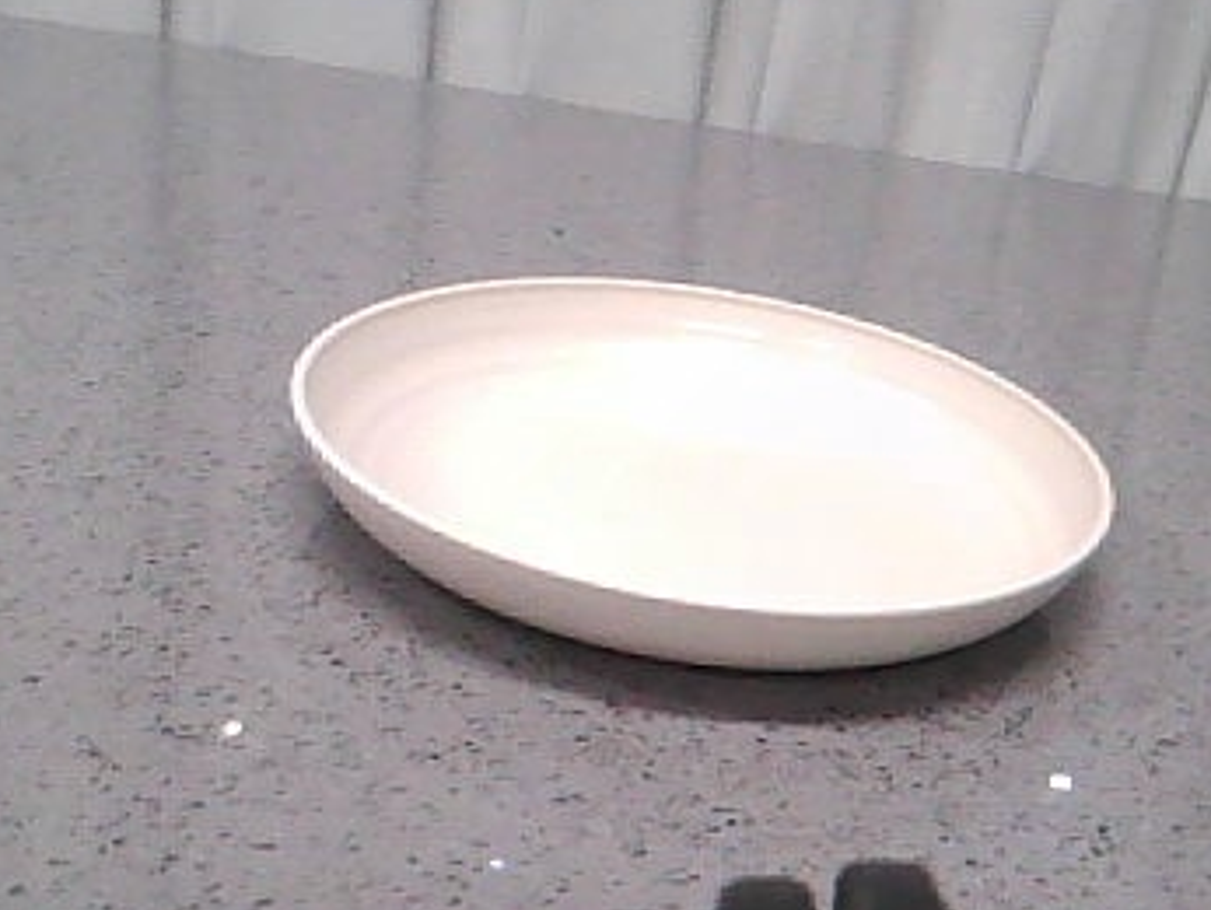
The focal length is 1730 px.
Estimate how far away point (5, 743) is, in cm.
30.5
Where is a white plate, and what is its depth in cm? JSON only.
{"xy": [708, 460], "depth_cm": 44.7}
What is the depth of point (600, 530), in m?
0.402
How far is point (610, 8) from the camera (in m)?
0.819
